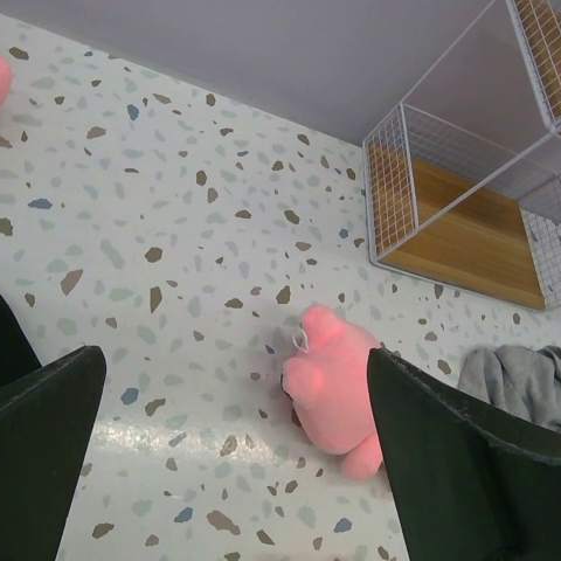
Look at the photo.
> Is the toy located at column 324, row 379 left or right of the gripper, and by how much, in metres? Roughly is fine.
The TCP must translate sideways to align with the toy located at column 324, row 379, by 0.06m to the right.
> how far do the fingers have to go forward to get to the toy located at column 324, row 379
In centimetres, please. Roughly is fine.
For the fingertips to be even with the toy located at column 324, row 379, the arm must advance 11cm.
